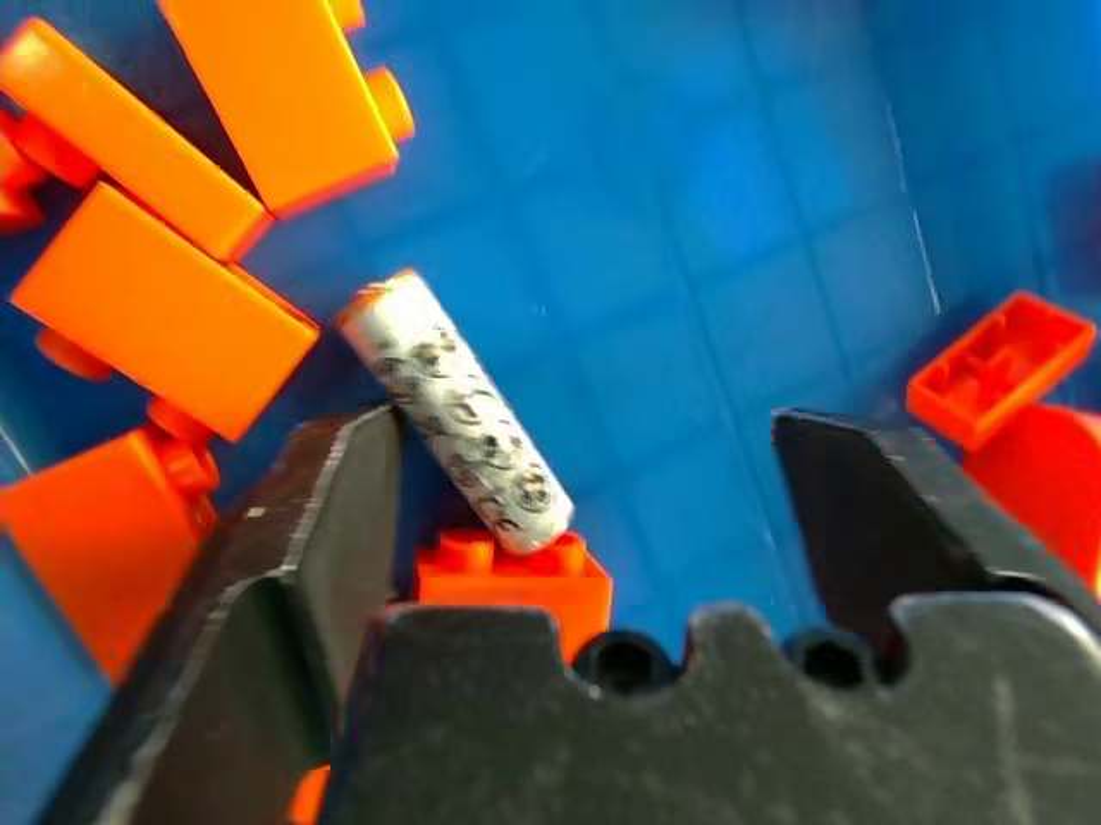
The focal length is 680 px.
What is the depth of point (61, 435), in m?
0.104
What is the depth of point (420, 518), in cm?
12.3
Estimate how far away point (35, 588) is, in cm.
9.0
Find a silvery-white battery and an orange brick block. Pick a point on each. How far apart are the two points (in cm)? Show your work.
Silvery-white battery: at (396, 322), depth: about 9.8 cm
Orange brick block: at (184, 325), depth: about 8.6 cm
Difference across the image: about 2.4 cm
Depth difference = 9.8 - 8.6 = 1.2 cm
Straight-line distance = sqrt(difference across the image^2 + depth difference^2) = sqrt(2.4^2 + 1.2^2) = 2.7 cm
